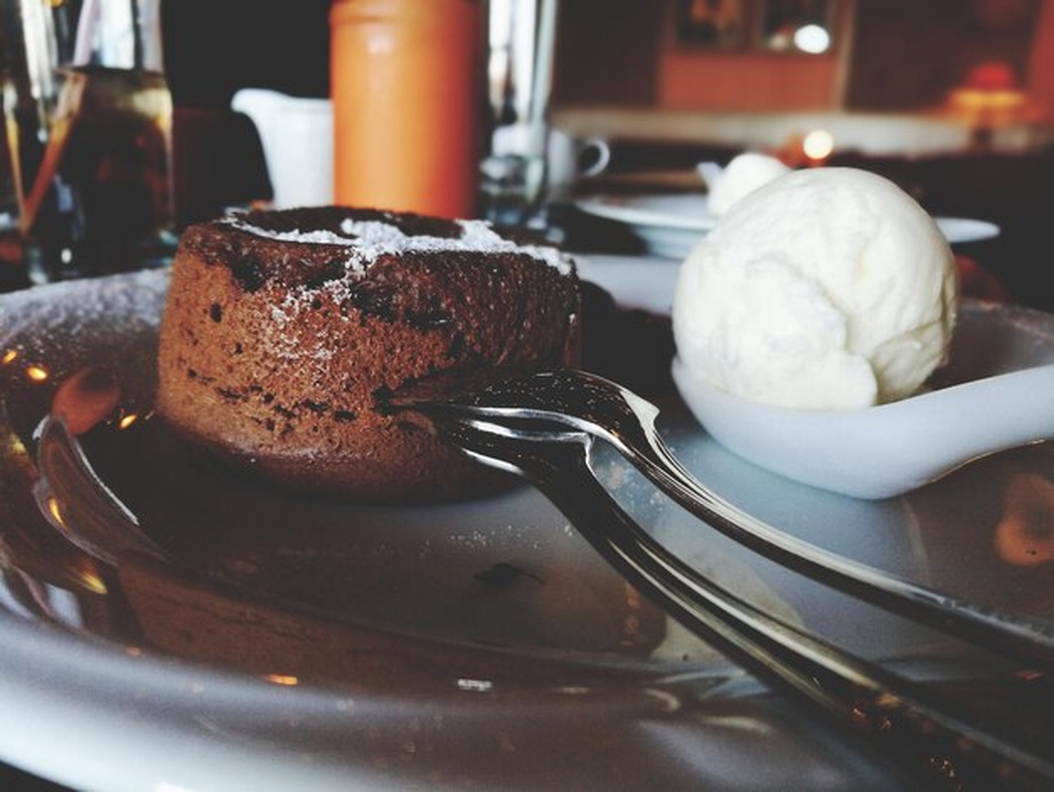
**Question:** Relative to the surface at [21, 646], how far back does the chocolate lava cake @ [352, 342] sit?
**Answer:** approx. 6.4 cm

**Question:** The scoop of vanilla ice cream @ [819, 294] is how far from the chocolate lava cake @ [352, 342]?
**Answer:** approx. 8.4 cm

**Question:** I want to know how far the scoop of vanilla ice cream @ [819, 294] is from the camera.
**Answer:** approx. 25.0 cm

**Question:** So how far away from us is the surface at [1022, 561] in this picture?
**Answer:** approx. 21.8 cm

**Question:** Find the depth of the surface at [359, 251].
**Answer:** approx. 23.2 cm

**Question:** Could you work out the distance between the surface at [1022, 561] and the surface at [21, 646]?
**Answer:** approx. 14.7 cm

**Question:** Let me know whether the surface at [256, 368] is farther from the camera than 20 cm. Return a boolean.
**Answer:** true

